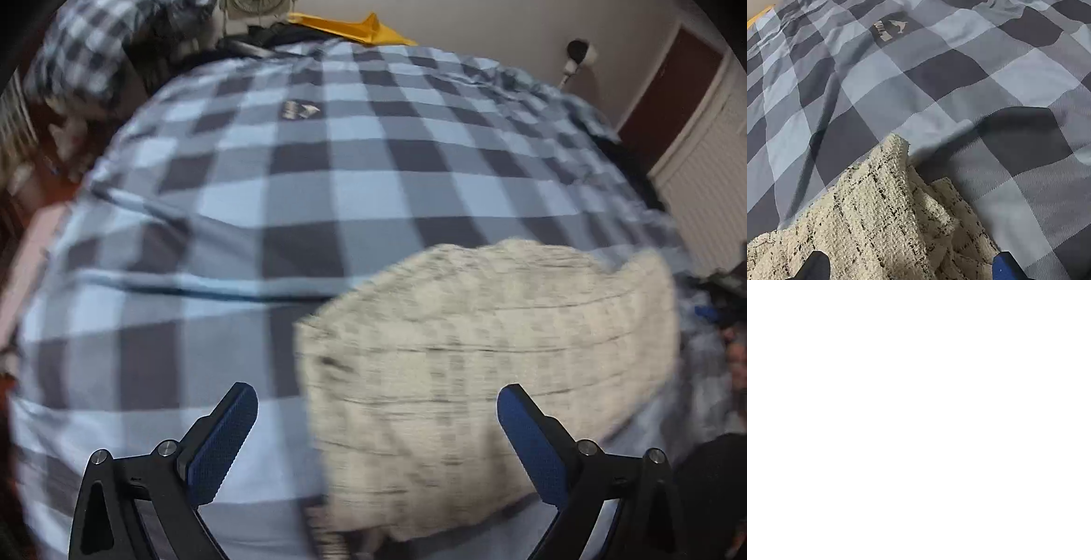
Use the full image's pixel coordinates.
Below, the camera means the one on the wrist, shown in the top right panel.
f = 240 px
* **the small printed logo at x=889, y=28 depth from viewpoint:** 35.9 cm
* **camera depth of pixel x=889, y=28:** 35.9 cm
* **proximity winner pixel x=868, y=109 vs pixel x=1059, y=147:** pixel x=1059, y=147
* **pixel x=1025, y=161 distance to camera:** 20.4 cm
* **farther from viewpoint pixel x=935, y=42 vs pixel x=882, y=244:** pixel x=935, y=42
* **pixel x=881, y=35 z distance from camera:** 35.4 cm
